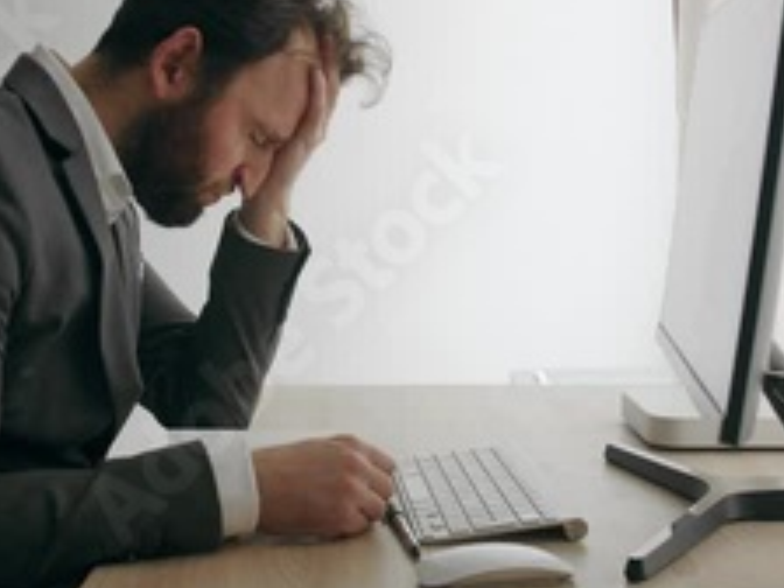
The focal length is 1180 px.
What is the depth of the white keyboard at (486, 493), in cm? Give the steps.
Endpoints: (399, 537), (586, 521)
True size ≈ 16.0 cm
Apparent size = √((586 − 399)² + (537 − 521)²) = 188 px
Distance = focal length × true size / apparent size = 1180 × 16.0 / 188 = 100.4 cm
